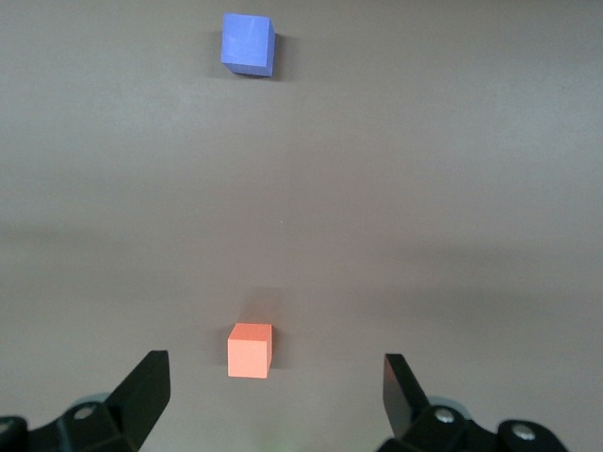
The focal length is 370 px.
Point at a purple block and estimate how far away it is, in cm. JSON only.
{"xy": [247, 44], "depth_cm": 46.5}
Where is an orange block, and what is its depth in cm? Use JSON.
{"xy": [250, 351], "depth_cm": 55.2}
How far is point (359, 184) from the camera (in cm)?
55.2
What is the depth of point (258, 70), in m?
0.491
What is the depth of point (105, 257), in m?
0.587
